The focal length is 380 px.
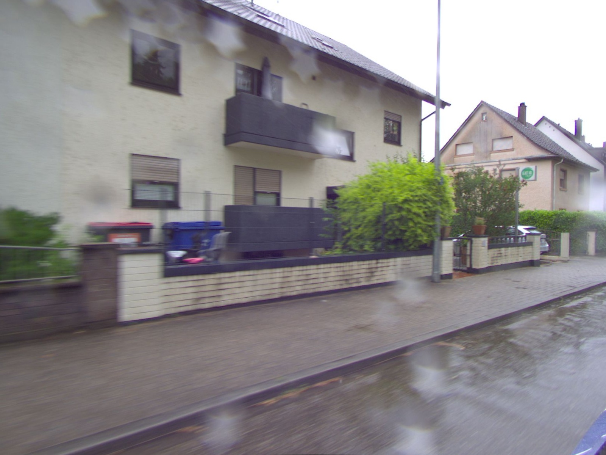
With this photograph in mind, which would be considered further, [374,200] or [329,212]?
[329,212]

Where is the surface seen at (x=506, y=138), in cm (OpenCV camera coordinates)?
(1582, -662, 2858)

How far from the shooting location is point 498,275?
32.6 ft

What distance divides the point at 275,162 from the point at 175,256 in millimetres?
6047

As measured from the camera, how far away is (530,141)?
27.2m

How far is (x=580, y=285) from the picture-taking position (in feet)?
29.0

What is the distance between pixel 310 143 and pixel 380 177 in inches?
124

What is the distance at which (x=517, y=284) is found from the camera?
29.0 ft

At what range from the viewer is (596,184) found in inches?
1467

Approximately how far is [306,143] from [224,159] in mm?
2475

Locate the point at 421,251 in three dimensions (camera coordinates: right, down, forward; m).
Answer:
(2.81, 0.55, 8.87)

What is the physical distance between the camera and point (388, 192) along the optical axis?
8621 mm

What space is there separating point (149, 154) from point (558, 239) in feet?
62.6

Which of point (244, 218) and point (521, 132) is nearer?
point (244, 218)

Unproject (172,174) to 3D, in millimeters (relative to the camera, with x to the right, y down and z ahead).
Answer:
(-3398, -1321, 9877)

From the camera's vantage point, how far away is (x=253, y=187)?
11454 mm

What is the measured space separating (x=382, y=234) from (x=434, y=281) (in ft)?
5.37

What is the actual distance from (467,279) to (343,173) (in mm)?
6142

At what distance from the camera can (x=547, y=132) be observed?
35050 millimetres

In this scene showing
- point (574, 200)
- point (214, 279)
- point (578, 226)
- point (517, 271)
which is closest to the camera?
point (214, 279)

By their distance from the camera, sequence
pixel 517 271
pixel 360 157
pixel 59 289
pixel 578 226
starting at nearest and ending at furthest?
pixel 59 289, pixel 517 271, pixel 360 157, pixel 578 226

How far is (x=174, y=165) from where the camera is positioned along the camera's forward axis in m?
9.92

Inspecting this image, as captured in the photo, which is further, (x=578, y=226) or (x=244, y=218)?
(x=578, y=226)
